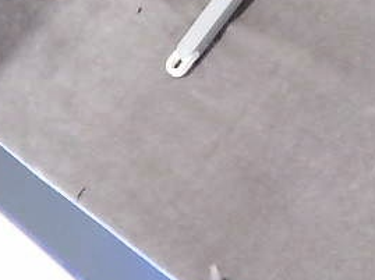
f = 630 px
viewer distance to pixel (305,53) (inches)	17
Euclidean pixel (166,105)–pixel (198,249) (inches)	5
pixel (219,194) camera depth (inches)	16
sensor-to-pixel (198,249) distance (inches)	16
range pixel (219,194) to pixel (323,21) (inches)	6
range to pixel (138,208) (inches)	17
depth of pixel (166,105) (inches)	18
